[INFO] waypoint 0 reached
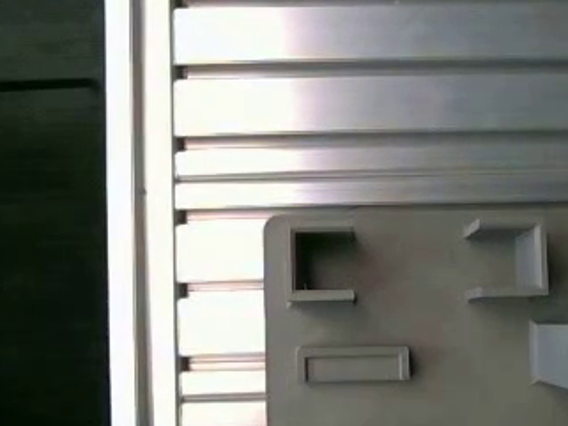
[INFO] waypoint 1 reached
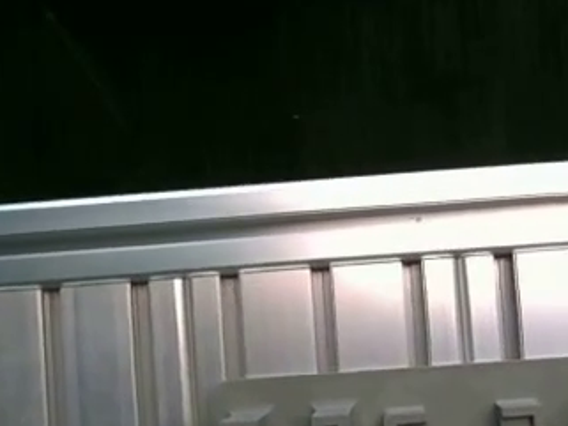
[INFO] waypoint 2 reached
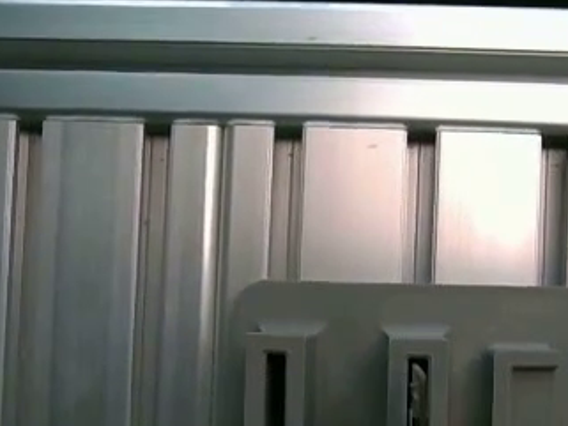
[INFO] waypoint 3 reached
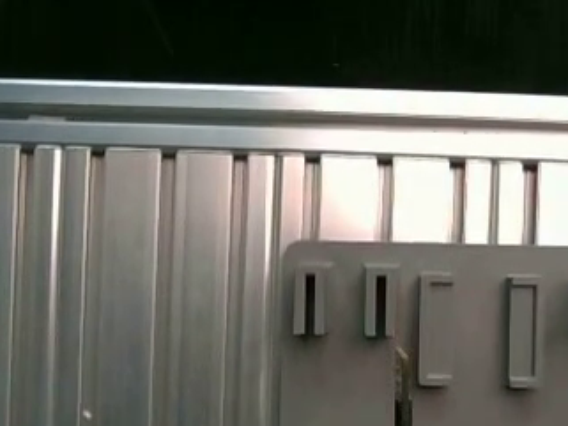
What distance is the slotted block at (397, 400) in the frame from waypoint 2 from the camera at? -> about 17.6 centimeters
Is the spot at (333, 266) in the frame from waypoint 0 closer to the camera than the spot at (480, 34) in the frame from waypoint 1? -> yes
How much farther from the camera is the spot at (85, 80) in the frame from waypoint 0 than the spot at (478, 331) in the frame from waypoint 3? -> 93.4 centimeters
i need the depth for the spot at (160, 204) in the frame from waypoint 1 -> about 31.6 centimeters
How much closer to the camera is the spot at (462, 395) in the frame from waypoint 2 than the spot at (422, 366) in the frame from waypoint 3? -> 16.4 centimeters
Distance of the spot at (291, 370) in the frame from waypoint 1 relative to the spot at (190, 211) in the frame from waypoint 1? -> about 8.2 centimeters
